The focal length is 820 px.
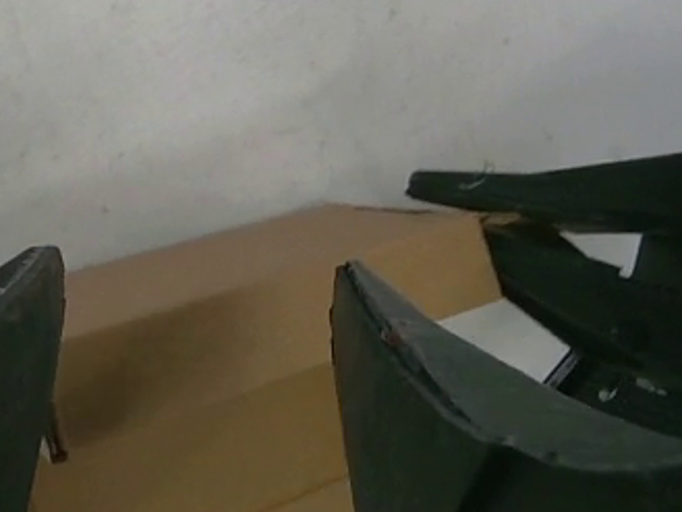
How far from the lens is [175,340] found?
0.614 ft

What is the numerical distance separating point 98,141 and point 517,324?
222mm

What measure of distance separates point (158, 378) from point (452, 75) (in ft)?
0.768

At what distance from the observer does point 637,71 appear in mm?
456

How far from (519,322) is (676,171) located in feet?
0.632

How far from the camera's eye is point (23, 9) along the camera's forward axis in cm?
24.9

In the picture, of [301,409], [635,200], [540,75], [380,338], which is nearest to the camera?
[380,338]

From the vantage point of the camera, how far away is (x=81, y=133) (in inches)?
10.41

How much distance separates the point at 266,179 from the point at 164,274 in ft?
0.295

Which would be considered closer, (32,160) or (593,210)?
(593,210)

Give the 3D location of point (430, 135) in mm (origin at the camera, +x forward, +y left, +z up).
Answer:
(363, -38, 53)

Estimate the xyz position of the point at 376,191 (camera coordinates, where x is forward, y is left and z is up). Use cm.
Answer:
(34.5, -1.4, 2.7)

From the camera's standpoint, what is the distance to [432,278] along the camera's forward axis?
0.754ft

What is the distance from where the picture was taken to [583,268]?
228 millimetres

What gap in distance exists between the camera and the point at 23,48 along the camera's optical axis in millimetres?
250

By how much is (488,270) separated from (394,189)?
0.384 ft

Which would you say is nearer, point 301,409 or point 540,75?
point 301,409

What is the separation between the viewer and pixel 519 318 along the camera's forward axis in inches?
15.87

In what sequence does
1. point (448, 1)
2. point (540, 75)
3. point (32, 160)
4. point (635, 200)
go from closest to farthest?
point (635, 200), point (32, 160), point (448, 1), point (540, 75)

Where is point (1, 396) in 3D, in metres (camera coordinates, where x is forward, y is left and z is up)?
(0.109, 0.047, -0.020)

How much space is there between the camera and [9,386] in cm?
11.2

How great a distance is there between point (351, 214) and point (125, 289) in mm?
97
